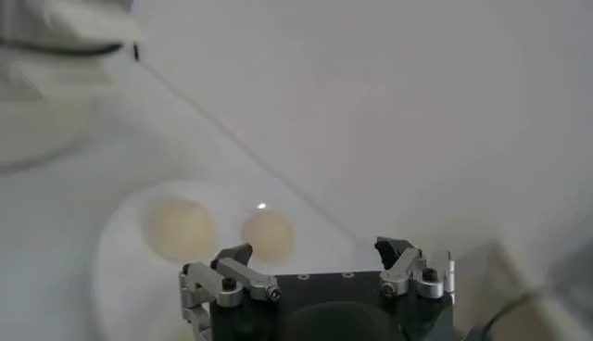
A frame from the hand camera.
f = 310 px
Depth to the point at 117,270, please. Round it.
About 29 cm from the camera.

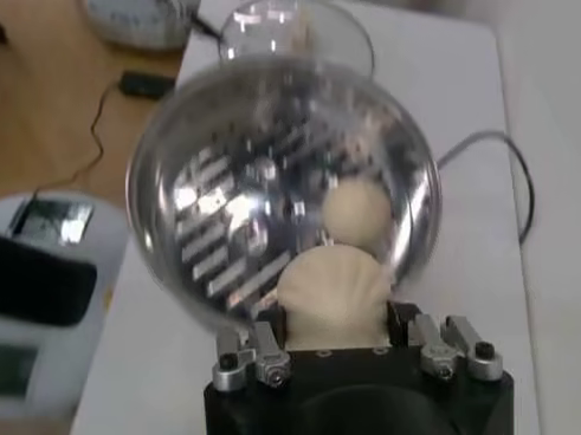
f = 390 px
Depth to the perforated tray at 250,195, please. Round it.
About 44 cm from the camera.

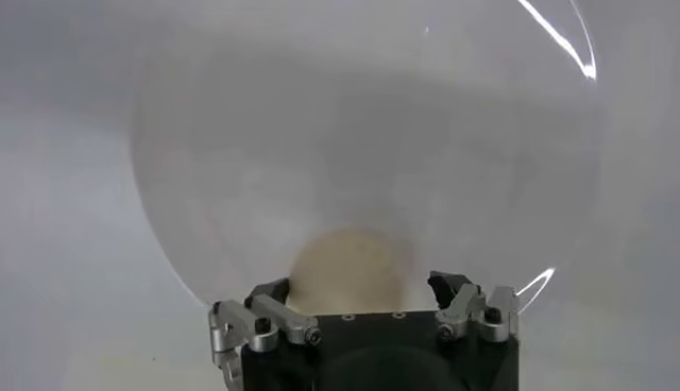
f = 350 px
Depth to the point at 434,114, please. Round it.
About 25 cm from the camera.

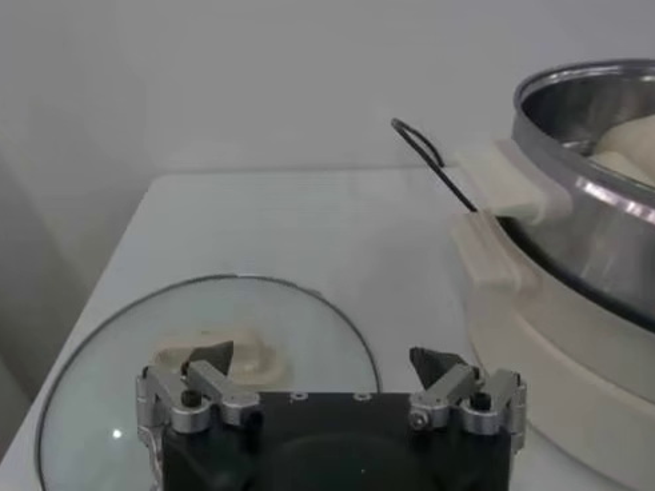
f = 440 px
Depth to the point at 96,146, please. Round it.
About 63 cm from the camera.

